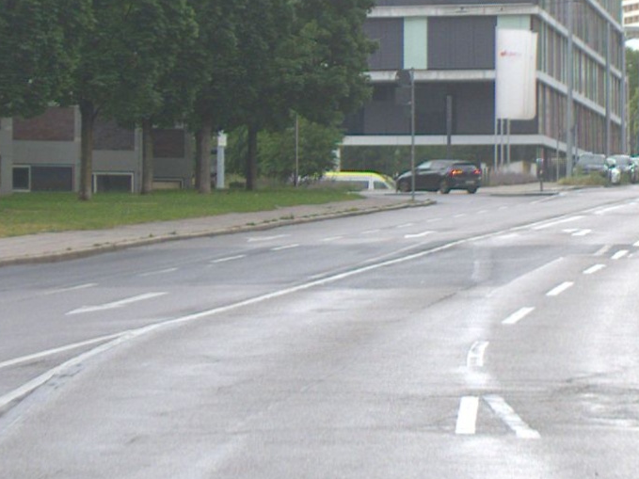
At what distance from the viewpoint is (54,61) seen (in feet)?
260

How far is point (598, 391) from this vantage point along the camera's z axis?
2121 centimetres

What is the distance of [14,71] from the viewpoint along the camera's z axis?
7893cm

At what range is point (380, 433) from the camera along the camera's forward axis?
17978mm

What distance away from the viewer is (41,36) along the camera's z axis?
7887 cm

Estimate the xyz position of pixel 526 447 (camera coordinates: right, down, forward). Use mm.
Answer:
(1106, 1105, 17374)

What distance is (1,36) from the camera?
3107 inches

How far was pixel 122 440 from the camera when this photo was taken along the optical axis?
17953 mm

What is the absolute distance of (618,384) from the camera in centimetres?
2208

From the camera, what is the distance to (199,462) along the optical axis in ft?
54.5
